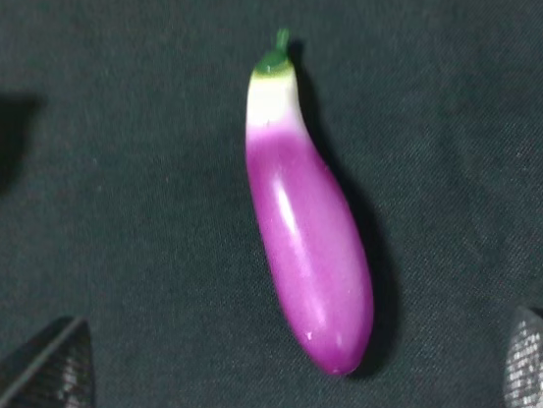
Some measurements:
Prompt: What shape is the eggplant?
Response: It is long and slightly curved, with a rounded end and a narrower top.

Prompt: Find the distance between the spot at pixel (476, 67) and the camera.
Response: 0.363 meters

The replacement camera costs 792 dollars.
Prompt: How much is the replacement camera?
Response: 792 dollars

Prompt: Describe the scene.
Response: A shiny purple eggplant with a white top and a green stem lies on a dark, fabric-like surface. Parts of the gripper show at the lower left and lower right corners, and there is a dark patch at the left edge.

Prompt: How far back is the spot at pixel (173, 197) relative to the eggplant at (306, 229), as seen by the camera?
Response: 0.060 meters

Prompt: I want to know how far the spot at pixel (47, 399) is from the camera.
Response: 0.092 meters

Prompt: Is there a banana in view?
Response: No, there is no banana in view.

